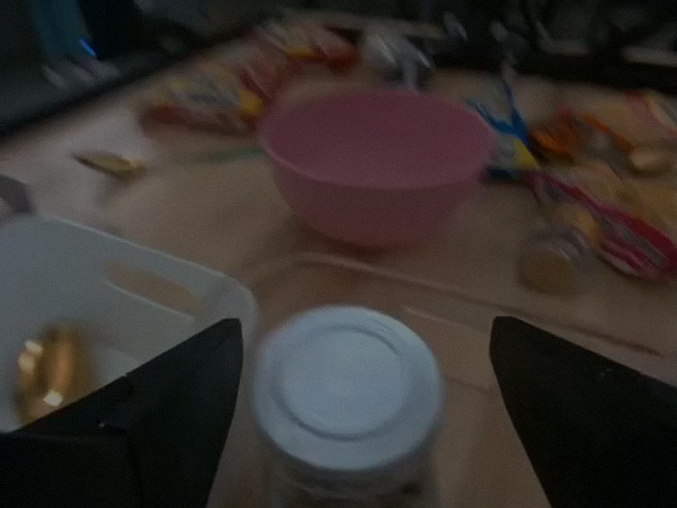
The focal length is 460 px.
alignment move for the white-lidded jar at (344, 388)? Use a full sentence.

To aim the arm at the white-lidded jar at (344, 388), jog it 0.7 centimetres left and 0.7 centimetres down.

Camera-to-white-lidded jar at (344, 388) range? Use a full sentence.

From the lens, the white-lidded jar at (344, 388) is about 10.2 centimetres away.

